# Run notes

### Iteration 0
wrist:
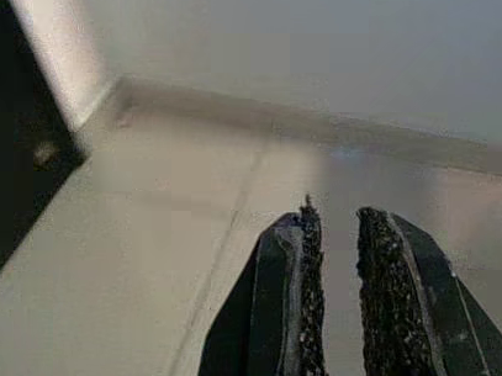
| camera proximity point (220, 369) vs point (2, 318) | point (220, 369) |

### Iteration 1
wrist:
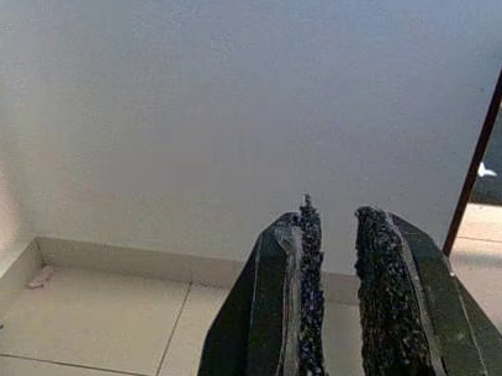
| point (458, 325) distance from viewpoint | 7.2 centimetres |
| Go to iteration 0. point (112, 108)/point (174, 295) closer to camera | point (174, 295) |
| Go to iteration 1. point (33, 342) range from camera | 101.8 centimetres |
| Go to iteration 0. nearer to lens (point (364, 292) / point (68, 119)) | point (364, 292) |
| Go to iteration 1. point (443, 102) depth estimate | 82.8 centimetres |
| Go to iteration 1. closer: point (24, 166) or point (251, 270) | point (251, 270) |
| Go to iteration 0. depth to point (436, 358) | 6.7 centimetres |
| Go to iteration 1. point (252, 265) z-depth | 8.7 centimetres |
